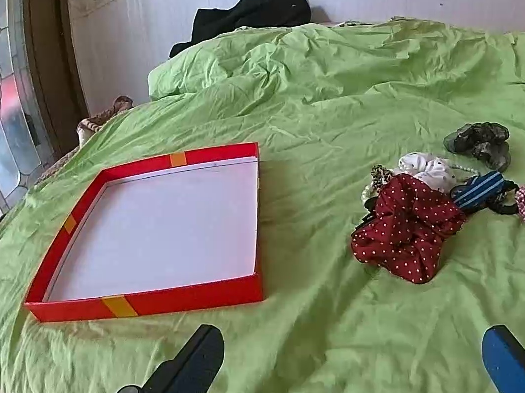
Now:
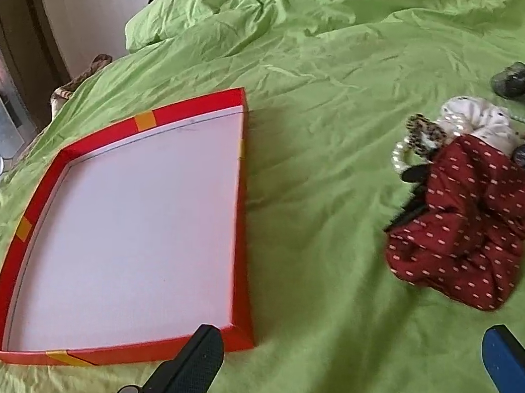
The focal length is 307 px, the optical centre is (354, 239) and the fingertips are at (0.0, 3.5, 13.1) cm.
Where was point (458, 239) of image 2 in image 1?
[394, 232]
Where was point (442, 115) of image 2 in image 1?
[398, 166]
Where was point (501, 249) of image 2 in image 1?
[424, 241]
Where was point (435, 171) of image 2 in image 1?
[380, 194]
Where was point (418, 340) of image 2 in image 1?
[370, 296]
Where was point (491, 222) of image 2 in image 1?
[418, 225]
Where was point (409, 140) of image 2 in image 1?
[373, 183]
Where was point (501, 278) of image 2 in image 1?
[426, 260]
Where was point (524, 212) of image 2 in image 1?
[440, 218]
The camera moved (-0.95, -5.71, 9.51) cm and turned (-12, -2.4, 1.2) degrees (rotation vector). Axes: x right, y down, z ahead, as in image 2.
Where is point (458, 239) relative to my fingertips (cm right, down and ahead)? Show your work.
Same point in image 1: (394, 232)
Lens distortion: small
Without the rotation = (394, 232) rotated by (12, 2.4, -1.2) degrees = (408, 165)
Shift in y = 165 - 239 = -74 px
Pixels from centre = 165 - 239 = -74 px
Depth = (focal length · move down - pixels from centre · move ahead) / shift = (307 · (-5.71) - (-74) · 9.51) / (-74) = (-1752.97 - (-703.74)) / (-74) = -1049.23 / (-74) = 14.2 cm
Right of the camera ≈ 5.0 cm
Down from the camera ≈ 0.0 cm
Offset = (right, down, depth) - fingertips = (5.0, 0.0, 14.2) - (0.0, 3.5, 13.1) = (5.0, -3.5, 1.1) cm
Between the fingers? no
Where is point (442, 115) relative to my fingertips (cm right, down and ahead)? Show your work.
Same point in image 1: (398, 166)
Lens distortion: too large to triangulate
Depth ≈ 23.9 cm
Right of the camera ≈ 7.5 cm
Down from the camera ≈ -10.6 cm
Offset = (right, down, depth) - fingertips = (7.5, -10.6, 23.9) - (0.0, 3.5, 13.1) = (7.5, -14.1, 10.8) cm
Between the fingers? no
